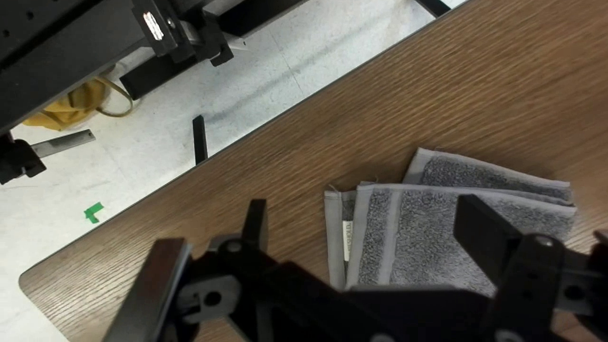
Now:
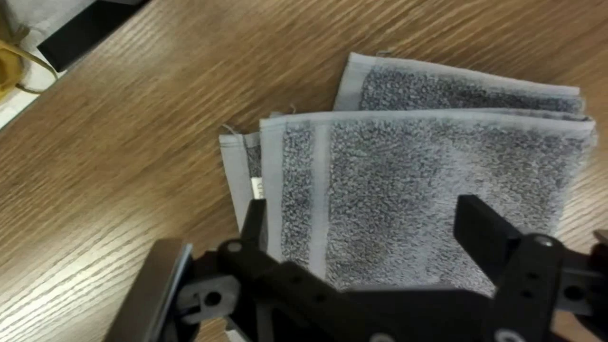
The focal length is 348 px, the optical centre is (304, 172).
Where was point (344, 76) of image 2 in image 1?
[412, 162]
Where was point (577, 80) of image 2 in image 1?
[568, 175]
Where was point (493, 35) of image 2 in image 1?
[513, 142]
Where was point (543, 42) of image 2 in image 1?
[546, 149]
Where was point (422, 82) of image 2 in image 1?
[464, 169]
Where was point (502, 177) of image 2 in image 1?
hidden
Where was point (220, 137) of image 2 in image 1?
[325, 192]
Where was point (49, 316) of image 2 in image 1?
hidden
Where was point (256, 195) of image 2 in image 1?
[344, 233]
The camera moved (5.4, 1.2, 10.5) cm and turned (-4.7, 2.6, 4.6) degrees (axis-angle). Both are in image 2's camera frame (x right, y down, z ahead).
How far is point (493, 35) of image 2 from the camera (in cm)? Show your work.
In image 1: (513, 142)
Lens distortion: small
Corrected for the turn = (513, 142) rotated by (4.7, -2.6, -4.6) degrees = (490, 98)
Shift in y = 98 − 35 = 63 px
Pixels from centre = 98 − 172 = -74 px
Depth = (focal length × move down − pixels from centre × move ahead) ÷ shift = (348 × 1.2 − (-74) × 10.5) ÷ 63 = (417.6 − (-777)) ÷ 63 = 1194.6 ÷ 63 = 19.0 cm
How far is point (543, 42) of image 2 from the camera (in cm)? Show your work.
In image 1: (546, 149)
Lens distortion: small
Corrected for the turn = (546, 149) rotated by (4.7, -2.6, -4.6) degrees = (522, 103)
Shift in y = 103 − 42 = 61 px
Pixels from centre = 103 − 172 = -69 px
Depth = (focal length × move down − pixels from centre × move ahead) ÷ shift = (348 × 1.2 − (-69) × 10.5) ÷ 61 = (417.6 − (-724.5)) ÷ 61 = 1142.1 ÷ 61 = 18.7 cm
